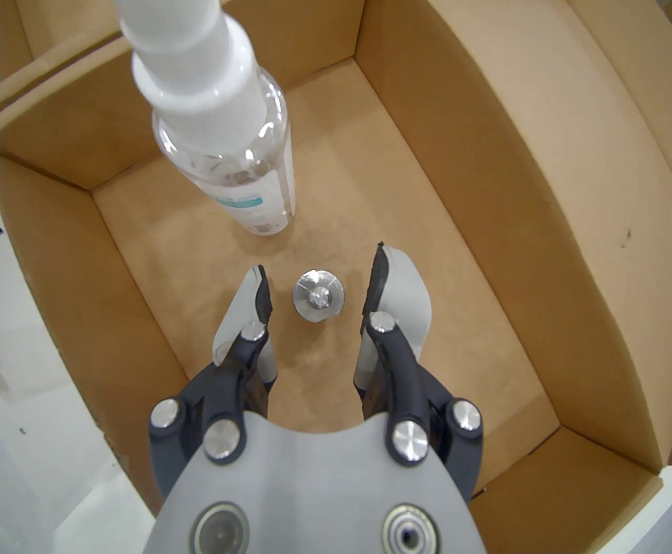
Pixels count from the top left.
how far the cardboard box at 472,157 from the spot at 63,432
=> Around 308 mm.
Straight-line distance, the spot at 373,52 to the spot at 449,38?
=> Just about 60 mm.
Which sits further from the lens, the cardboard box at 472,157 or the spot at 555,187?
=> I'd go with the cardboard box at 472,157.
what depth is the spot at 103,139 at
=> Maybe 130 mm.
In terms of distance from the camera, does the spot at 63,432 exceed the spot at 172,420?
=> yes
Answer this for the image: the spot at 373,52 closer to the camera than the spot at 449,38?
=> no
